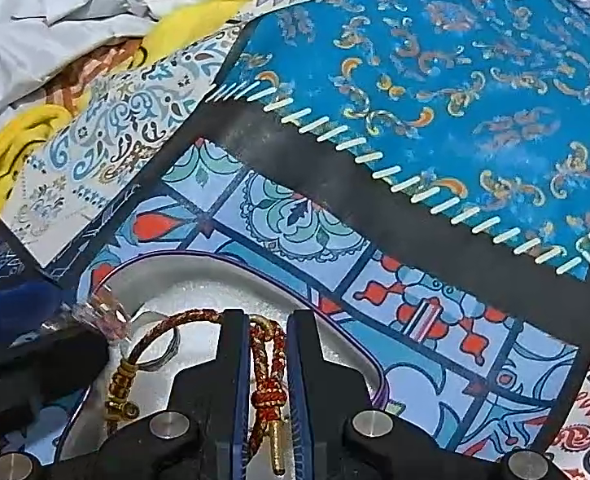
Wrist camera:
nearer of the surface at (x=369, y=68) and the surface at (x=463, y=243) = the surface at (x=463, y=243)
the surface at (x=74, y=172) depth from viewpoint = 11 inches
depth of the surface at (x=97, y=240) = 8 inches
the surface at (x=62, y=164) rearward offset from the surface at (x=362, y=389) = 8 inches
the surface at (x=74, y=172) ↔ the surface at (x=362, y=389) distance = 10 inches
